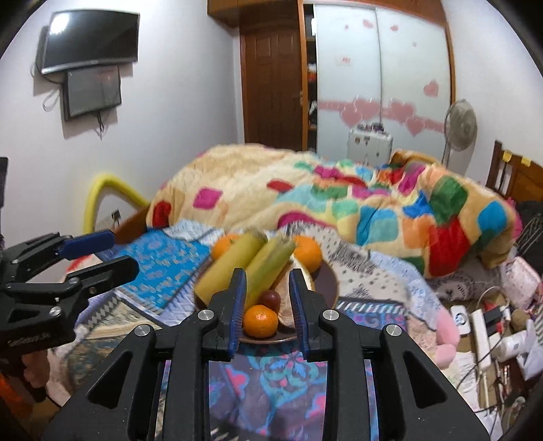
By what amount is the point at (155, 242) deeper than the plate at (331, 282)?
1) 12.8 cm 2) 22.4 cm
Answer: 1)
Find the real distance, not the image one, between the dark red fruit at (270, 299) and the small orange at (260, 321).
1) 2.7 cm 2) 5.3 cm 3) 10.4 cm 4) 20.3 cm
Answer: 1)
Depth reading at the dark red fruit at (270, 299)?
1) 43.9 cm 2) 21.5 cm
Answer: 2)
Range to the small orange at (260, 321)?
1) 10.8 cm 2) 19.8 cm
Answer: 2)
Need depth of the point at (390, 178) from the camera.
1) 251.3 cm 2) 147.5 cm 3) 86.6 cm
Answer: 3)
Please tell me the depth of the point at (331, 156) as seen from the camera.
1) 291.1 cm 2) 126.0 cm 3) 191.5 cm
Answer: 3)
